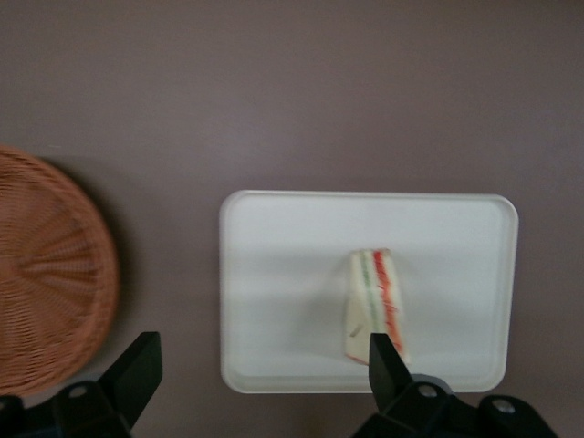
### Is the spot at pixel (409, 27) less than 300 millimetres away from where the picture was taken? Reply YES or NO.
NO

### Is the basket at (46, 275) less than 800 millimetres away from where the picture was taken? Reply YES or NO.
YES

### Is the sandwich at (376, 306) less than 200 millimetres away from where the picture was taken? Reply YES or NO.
NO

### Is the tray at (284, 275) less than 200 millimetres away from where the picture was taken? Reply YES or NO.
NO

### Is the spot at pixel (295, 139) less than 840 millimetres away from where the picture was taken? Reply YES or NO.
YES

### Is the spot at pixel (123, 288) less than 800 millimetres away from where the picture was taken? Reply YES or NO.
YES

